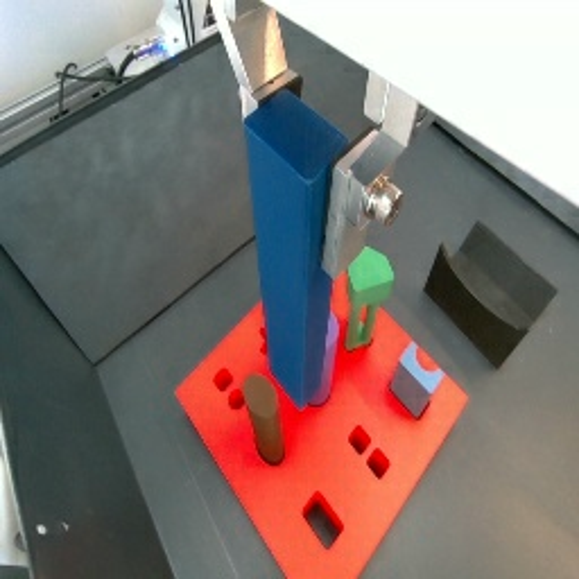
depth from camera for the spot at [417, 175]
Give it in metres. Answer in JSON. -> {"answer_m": 0.60}
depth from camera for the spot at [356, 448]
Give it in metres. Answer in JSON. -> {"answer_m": 0.41}
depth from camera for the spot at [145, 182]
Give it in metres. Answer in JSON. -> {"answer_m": 0.48}
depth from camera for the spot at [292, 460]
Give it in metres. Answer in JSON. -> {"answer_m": 0.36}
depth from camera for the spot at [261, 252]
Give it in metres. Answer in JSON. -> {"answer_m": 0.17}
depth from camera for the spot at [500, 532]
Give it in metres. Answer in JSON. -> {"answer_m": 0.37}
